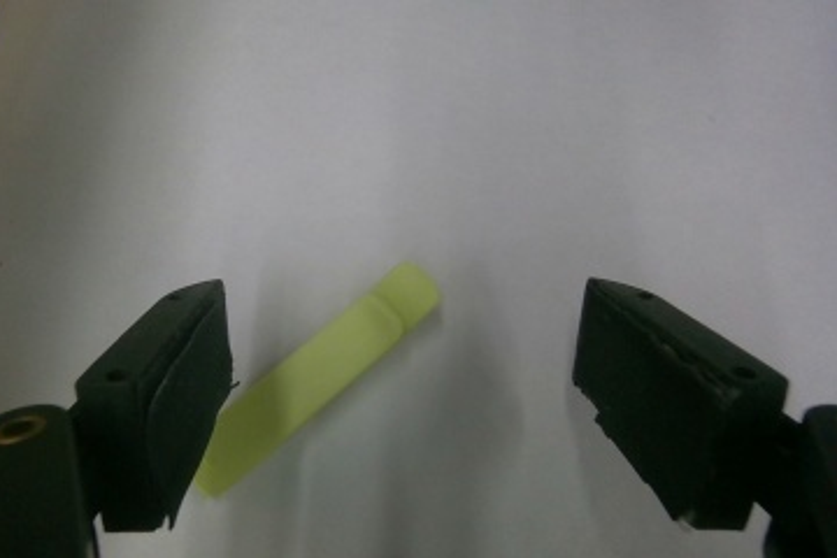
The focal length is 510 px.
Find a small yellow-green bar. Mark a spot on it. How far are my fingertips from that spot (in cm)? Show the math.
Where the fingertips would meet: pixel (396, 312), depth ≈ 11.4 cm
Small yellow-green bar: pixel (319, 377), depth ≈ 11.2 cm
Forward = object depth − fingertip depth = 11.2 − 11.4 = -0.2 cm
Right of the fingertips ≈ -1.7 cm
Down from the fingertips ≈ 1.4 cm
Distance = √(forward² + right² + down²) = √((-0.2)² + (-1.7)² + 1.4²) = 2.2 cm
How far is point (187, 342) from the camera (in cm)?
7.7
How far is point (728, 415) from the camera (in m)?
0.06
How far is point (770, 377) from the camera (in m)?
0.06
